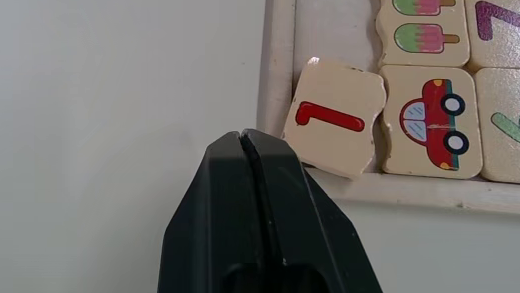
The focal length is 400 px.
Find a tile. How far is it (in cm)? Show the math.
Pixel: (430, 115)
Opposite edges: (430, 67), (432, 176)
Apparent size = sqrt((432 - 430)^2 + (176 - 67)^2) = 109 px
Actual size: about 3.5 cm
Depth = focal length * actual size / apparent size = 400 * 3.5 / 109 = 12.8 cm
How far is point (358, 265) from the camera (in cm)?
6.1
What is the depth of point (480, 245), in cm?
11.0
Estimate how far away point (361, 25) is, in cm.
13.6
